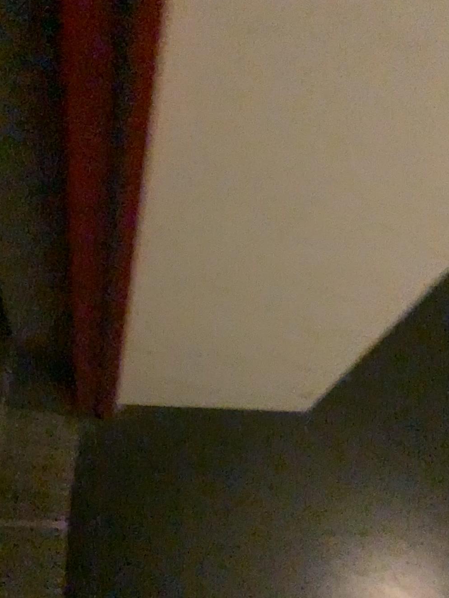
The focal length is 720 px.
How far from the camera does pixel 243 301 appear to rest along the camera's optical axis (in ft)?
2.55

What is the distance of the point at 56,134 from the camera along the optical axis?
610 mm

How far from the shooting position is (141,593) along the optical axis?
3.34 ft

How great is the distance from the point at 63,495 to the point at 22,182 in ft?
1.88

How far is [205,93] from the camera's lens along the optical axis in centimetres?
48

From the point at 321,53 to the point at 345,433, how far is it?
82cm

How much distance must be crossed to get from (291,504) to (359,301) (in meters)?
0.46

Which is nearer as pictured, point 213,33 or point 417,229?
point 213,33

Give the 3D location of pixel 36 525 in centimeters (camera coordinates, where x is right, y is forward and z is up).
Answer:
(-27, 103, -33)

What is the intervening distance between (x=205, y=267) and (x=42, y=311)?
252mm

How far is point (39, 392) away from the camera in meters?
1.11

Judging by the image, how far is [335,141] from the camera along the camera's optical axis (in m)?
0.53

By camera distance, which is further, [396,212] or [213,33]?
[396,212]

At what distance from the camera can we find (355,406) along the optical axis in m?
1.19

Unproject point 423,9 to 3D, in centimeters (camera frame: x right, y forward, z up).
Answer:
(12, 42, 17)

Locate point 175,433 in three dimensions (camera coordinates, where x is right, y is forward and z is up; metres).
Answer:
(-0.08, 1.12, -0.21)

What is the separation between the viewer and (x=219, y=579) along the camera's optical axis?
104 centimetres

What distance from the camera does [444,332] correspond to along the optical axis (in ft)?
4.23

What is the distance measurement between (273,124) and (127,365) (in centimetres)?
54

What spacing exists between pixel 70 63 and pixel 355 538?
2.84 feet
